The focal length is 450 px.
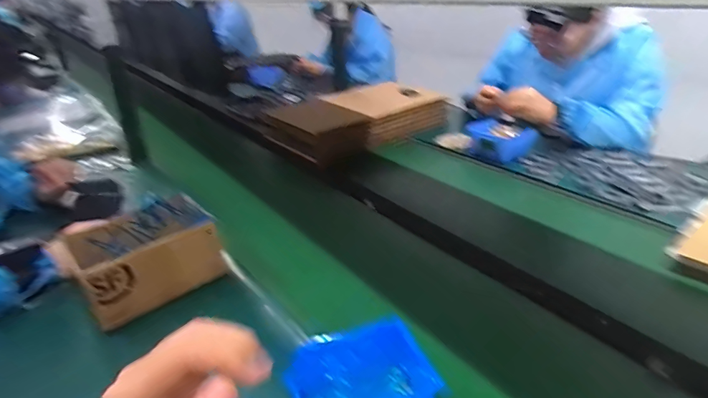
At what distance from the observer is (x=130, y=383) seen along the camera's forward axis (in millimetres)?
243

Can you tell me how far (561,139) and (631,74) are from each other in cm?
25.6

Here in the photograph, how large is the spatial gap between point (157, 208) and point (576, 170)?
879 millimetres

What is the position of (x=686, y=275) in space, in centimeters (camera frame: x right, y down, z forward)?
(50.6, 11.7, 68.6)

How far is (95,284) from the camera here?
0.61 m

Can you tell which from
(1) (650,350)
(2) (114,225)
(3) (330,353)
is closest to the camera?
(3) (330,353)

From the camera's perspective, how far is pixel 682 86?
1.75 meters

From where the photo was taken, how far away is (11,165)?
3.431ft

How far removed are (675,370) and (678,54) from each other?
162.7 cm

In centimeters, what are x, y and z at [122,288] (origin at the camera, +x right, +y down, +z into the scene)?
(-32.8, 12.7, 63.8)

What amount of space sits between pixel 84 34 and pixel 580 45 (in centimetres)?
201.6

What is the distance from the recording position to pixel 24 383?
77.5 cm

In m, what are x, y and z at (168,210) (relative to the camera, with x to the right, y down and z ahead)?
(-0.325, 0.020, 0.792)

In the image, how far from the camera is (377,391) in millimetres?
474

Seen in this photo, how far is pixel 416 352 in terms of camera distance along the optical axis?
0.48m

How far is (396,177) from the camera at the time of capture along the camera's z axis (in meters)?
1.25

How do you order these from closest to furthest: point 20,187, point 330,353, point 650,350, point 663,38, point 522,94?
point 330,353 → point 650,350 → point 20,187 → point 522,94 → point 663,38

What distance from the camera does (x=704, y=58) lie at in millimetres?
1652

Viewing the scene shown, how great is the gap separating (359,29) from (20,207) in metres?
1.44

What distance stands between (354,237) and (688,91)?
1607mm

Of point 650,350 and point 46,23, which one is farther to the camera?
point 46,23

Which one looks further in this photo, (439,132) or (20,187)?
(439,132)

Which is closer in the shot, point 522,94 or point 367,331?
point 367,331
